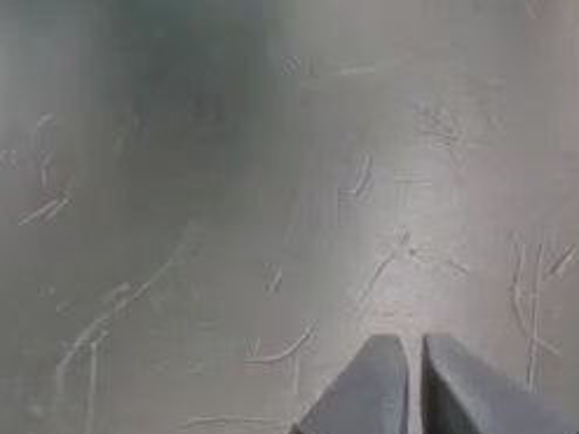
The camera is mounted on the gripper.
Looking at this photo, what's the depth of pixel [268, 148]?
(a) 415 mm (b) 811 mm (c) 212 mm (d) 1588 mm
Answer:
(c)
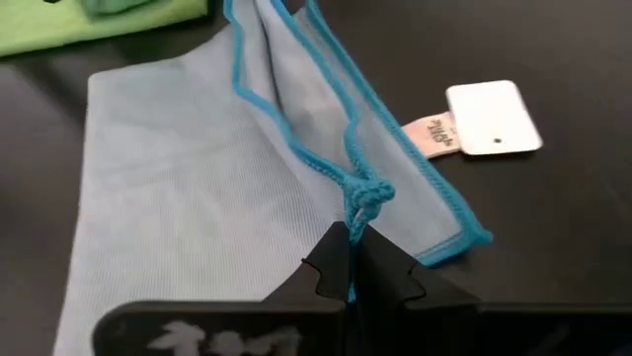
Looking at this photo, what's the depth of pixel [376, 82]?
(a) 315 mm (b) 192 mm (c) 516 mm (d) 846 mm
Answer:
(b)
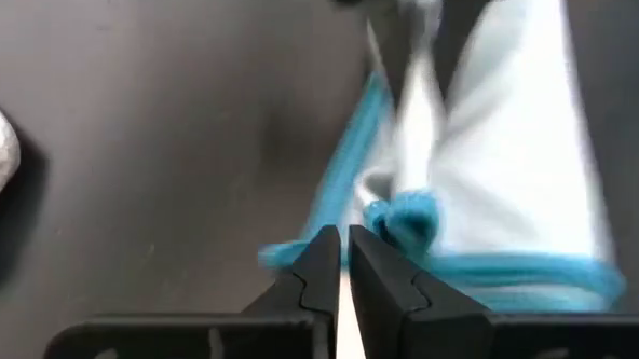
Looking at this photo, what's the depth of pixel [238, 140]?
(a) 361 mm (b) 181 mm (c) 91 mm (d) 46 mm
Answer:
(b)
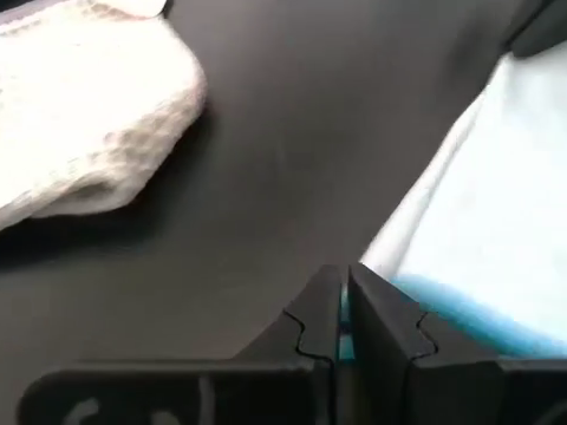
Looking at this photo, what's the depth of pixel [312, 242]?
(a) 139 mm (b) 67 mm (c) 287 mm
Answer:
(a)
